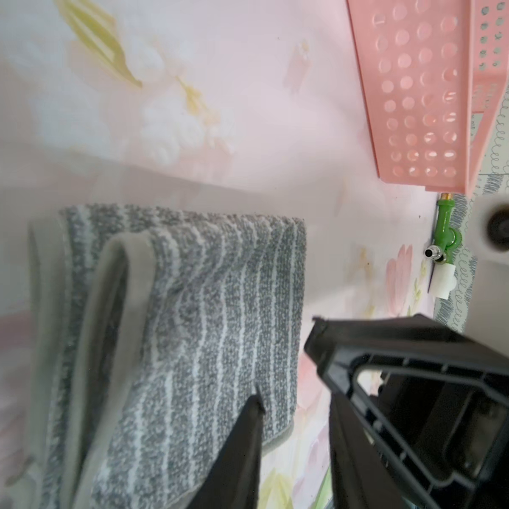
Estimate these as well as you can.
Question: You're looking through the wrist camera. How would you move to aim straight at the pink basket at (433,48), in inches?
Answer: right 3.7 inches, then up 4.5 inches

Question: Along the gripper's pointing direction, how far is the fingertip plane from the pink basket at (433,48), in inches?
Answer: approximately 6.9 inches

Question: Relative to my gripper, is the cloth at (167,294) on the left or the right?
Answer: left

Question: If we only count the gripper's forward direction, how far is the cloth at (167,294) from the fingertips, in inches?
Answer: approximately 0.9 inches

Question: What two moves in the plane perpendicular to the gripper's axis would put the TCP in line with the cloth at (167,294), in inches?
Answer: left 1.8 inches, then up 1.1 inches

